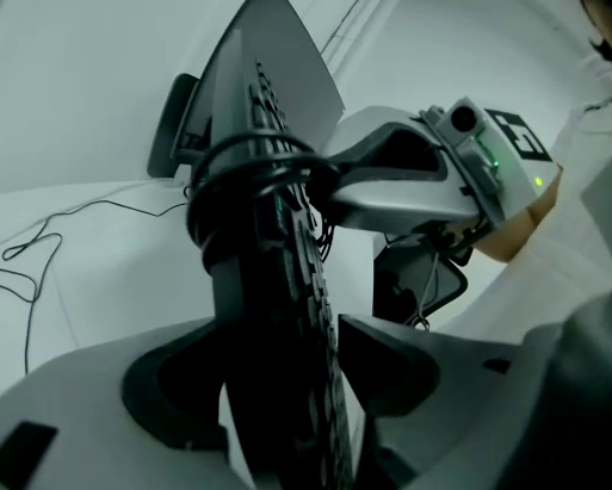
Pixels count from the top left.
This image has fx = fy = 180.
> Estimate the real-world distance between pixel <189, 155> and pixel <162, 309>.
~26.2 cm.
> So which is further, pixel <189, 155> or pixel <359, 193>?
Pixel <189, 155>.
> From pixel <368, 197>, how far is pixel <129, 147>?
~48.7 cm.
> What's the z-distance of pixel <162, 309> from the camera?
~17.2 cm.
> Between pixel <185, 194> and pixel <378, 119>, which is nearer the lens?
Pixel <378, 119>.
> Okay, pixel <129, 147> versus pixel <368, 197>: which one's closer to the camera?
Pixel <368, 197>.
